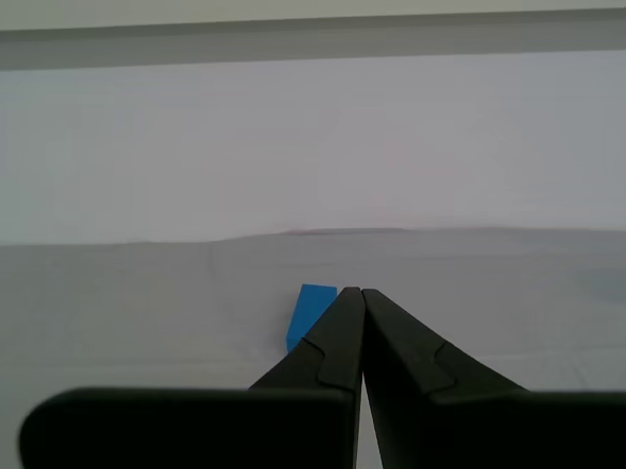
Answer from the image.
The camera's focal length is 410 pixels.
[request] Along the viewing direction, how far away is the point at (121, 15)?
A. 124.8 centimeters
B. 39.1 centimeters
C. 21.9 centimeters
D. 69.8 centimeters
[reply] B
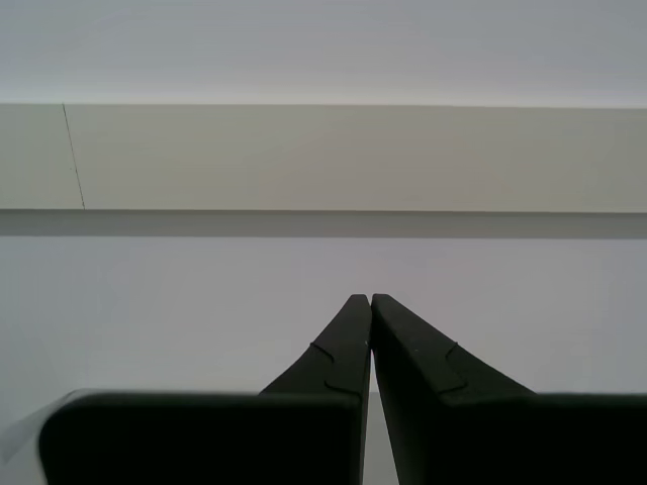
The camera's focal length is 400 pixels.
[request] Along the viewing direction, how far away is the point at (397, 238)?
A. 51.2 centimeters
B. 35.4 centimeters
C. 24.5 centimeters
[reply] A
